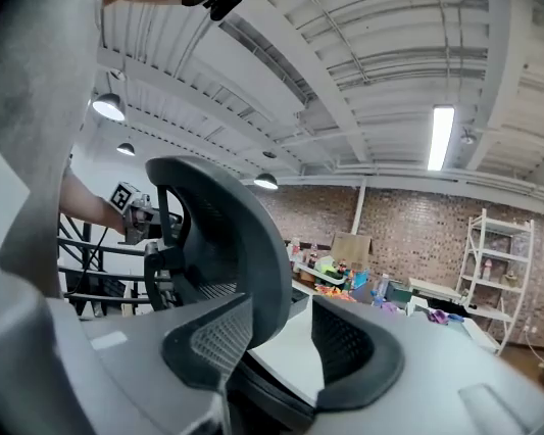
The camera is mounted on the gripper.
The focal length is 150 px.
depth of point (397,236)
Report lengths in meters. 2.34
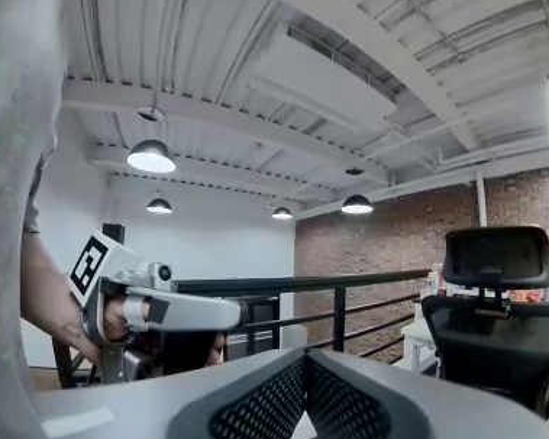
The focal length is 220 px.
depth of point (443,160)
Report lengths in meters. 2.91
